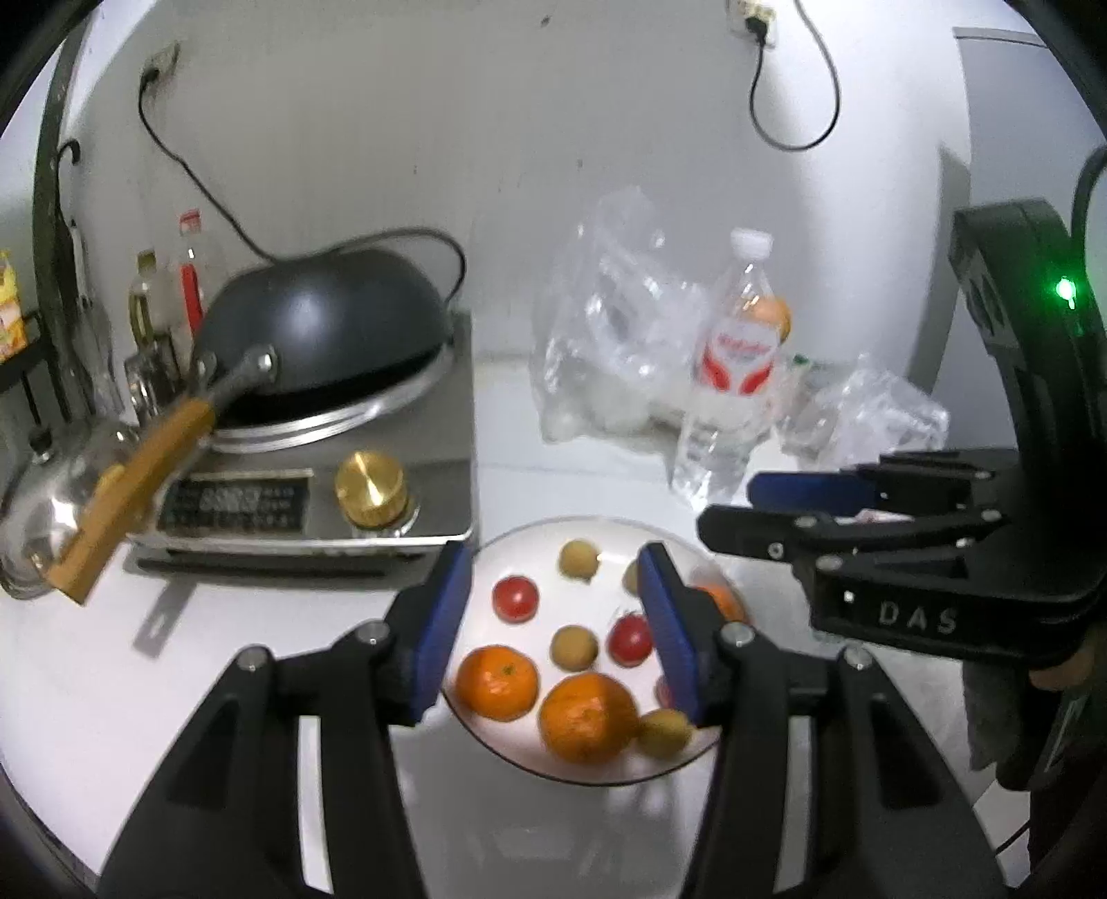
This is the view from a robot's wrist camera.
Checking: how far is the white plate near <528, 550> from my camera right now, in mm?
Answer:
around 268 mm
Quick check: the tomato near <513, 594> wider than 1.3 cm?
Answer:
yes
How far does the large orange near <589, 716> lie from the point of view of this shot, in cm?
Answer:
around 15.2 cm
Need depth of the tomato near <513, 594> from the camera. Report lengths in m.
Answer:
around 0.233 m
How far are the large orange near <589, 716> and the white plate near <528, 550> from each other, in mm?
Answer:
around 128 mm
